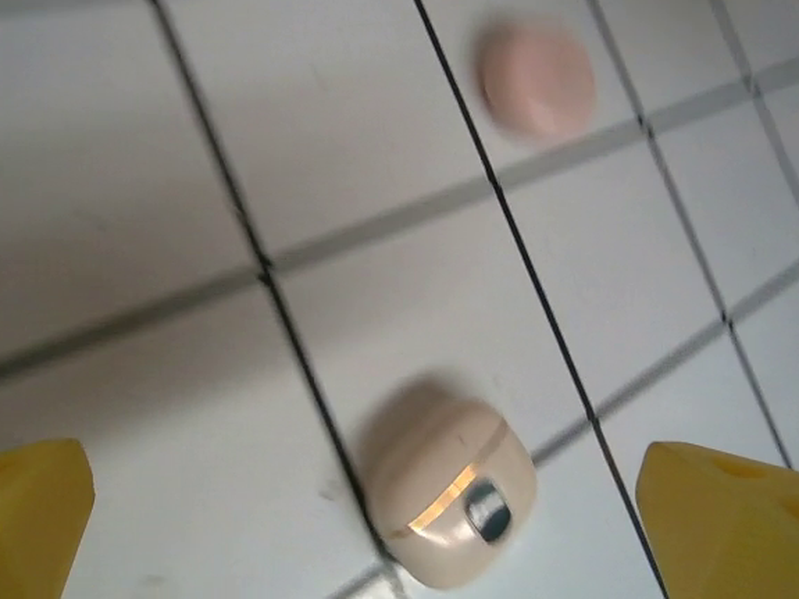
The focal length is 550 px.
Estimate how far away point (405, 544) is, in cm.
16.2
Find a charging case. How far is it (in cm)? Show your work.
Position in the image: (452, 488)
Edges: (392, 553), (513, 432)
Apparent size = sqrt((513 - 392)^2 + (553 - 432)^2) = 171 px
Real size ≈ 5.3 cm
Depth = focal length * real size / apparent size = 550 * 5.3 / 171 = 17.0 cm
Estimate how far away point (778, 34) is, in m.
0.325
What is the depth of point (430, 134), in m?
0.209
